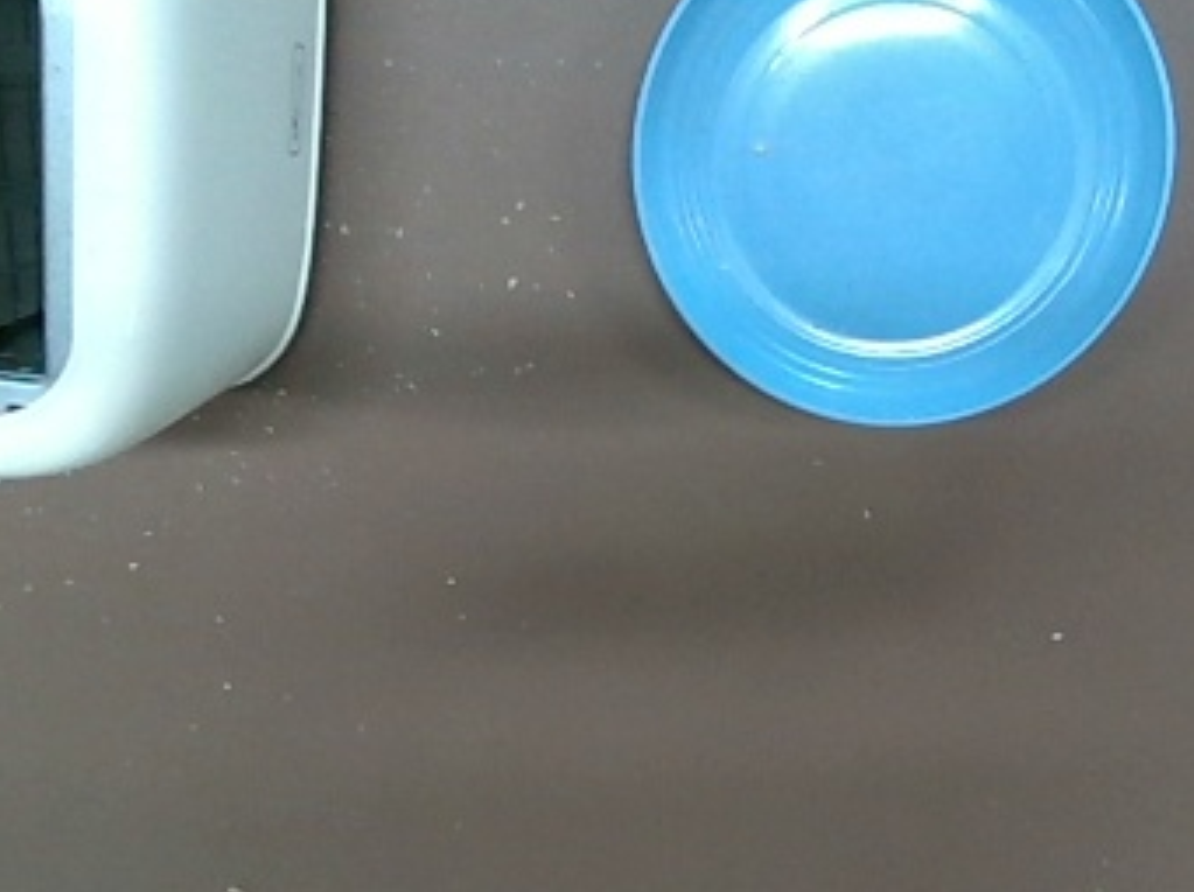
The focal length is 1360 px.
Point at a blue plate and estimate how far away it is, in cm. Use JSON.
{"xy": [908, 134], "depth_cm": 51.0}
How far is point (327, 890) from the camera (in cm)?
60.5
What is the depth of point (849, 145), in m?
0.510
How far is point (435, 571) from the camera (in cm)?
56.3
